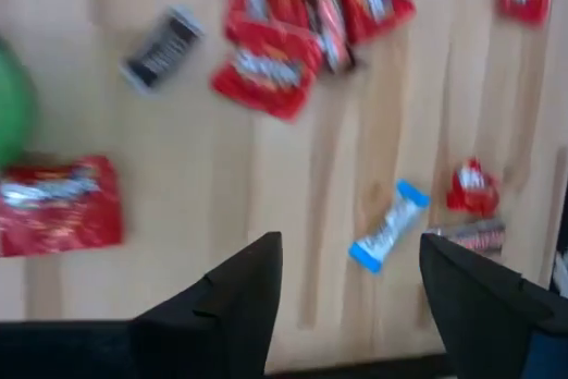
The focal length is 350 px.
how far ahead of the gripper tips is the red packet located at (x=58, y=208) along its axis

Around 140 mm to go.

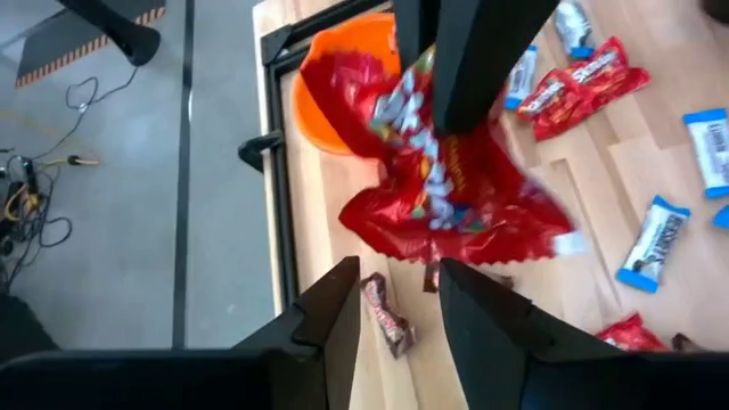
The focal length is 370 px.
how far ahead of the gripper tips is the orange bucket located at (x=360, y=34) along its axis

Around 377 mm to go.

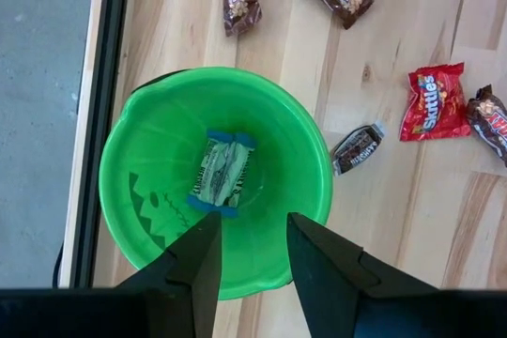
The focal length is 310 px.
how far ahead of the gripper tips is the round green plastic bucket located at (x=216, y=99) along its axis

Around 159 mm to go.

